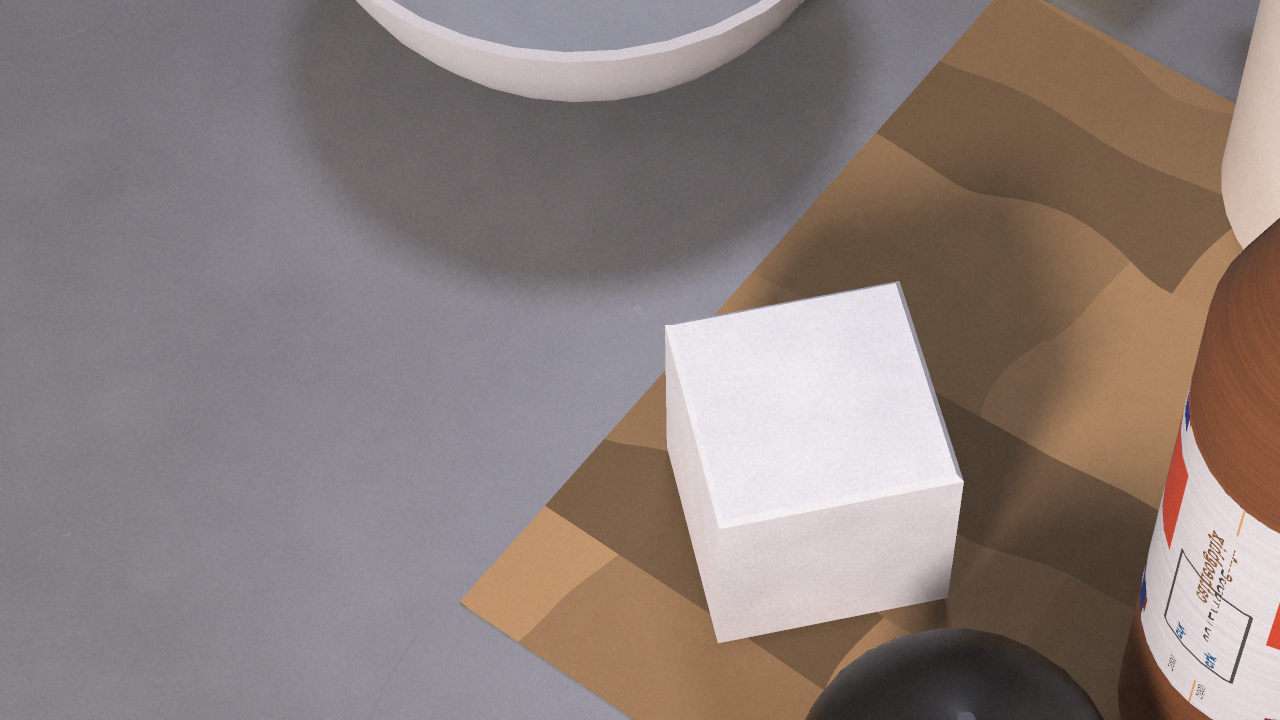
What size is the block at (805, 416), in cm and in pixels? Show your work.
Real size ≈ 7.1 cm
Edge pixels: (783, 303), (845, 617)
Size in the image = √((845 - 783)² + (617 - 303)²) = 320 px
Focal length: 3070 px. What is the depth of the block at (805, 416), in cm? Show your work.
Depth = focal length × real size / size in the image = 3070 × 7.1 / 320 = 68.1 cm
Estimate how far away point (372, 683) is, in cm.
66.6
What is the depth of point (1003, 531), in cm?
68.4
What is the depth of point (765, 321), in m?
0.654
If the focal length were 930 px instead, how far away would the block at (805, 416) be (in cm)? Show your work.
Depth = focal length × real size / size in the image = 930 × 7.1 / 320 = 20.6 cm
